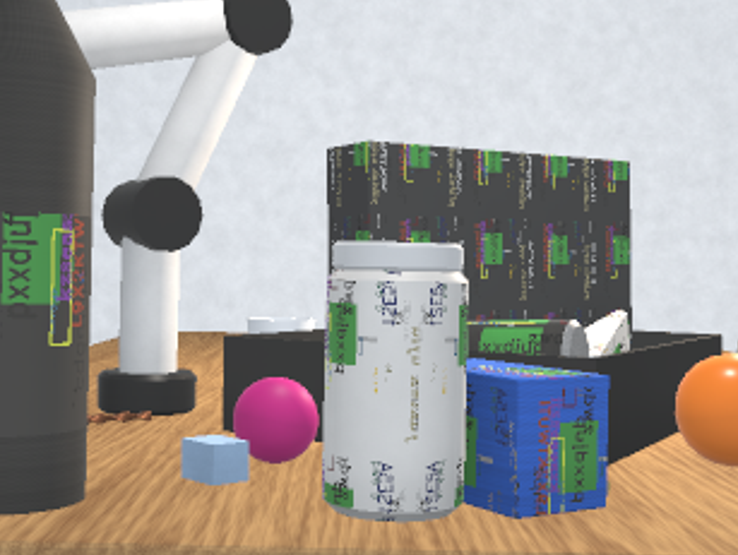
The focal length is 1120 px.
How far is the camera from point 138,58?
965 millimetres

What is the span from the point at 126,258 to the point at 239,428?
0.303 metres

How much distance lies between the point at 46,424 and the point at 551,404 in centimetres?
26.7

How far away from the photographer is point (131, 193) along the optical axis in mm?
963

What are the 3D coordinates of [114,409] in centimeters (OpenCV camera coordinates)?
(-21.8, 11.3, 95.8)

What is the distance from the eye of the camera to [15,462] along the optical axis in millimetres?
573

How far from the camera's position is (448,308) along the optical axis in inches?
23.00

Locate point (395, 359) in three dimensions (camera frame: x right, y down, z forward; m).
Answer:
(0.014, 0.042, 0.574)

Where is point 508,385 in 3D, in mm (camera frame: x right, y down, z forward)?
(74, 58, 600)

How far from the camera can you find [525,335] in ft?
2.713

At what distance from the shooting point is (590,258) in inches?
41.07

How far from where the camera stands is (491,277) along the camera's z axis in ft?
3.193

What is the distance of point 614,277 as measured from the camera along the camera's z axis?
1061mm

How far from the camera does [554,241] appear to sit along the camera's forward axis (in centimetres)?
101.7
